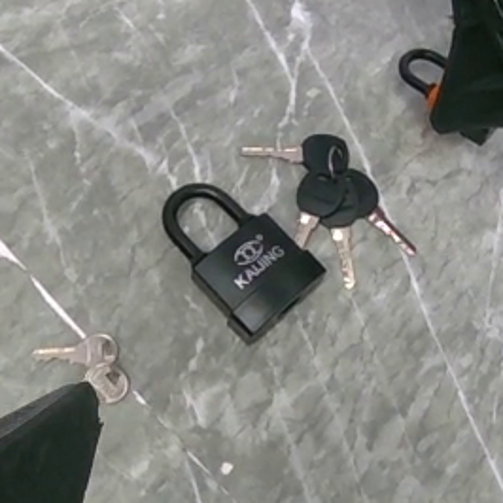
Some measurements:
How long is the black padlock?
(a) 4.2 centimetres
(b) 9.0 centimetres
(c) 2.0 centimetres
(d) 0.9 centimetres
(b)
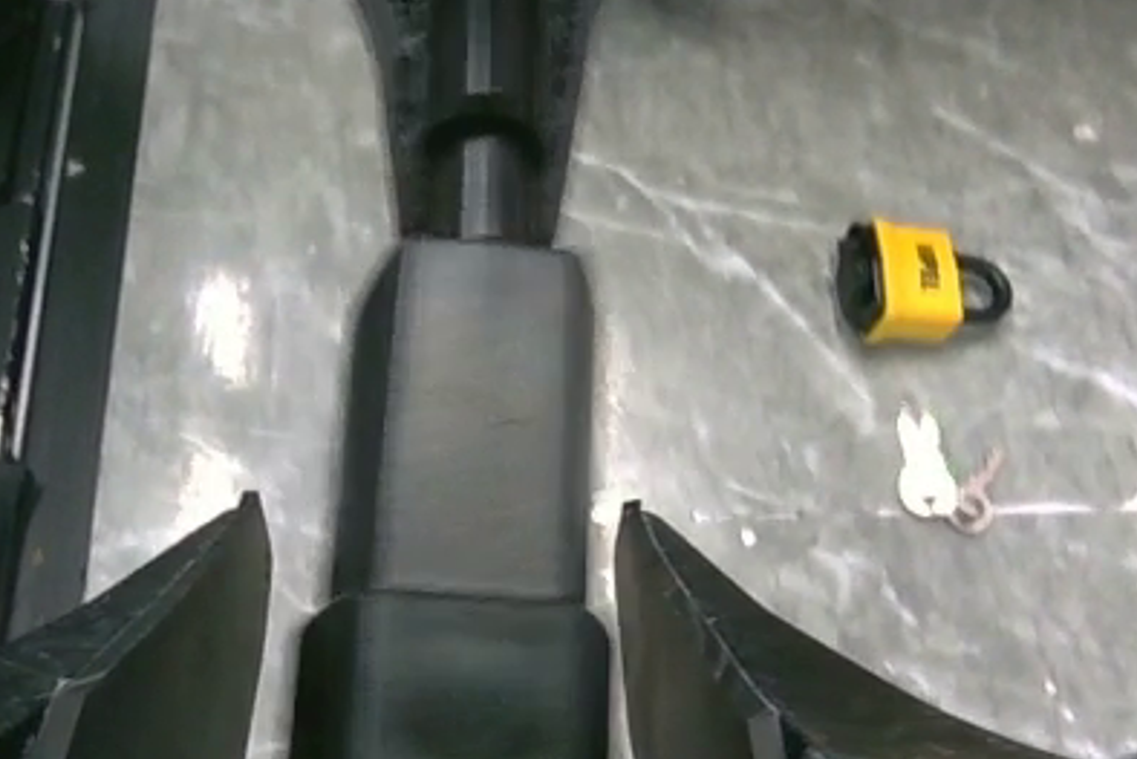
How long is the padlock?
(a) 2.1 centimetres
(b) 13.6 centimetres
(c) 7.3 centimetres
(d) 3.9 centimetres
(c)
